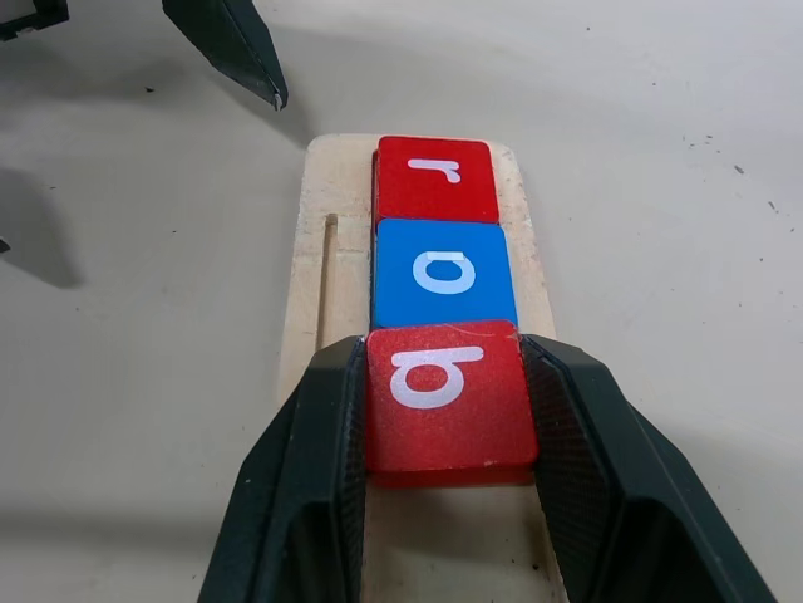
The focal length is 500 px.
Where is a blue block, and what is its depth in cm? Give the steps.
Position in the image: (439, 270)
Edge pixels: (374, 273), (510, 273)
Size in pixels = 510 - 374 = 136 px
Actual size ~ 3.0 cm
Depth = focal length * actual size / size in pixels = 500 * 3.0 / 136 = 11.0 cm
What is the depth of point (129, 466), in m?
0.093
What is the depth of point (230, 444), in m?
0.097
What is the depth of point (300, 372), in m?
0.102
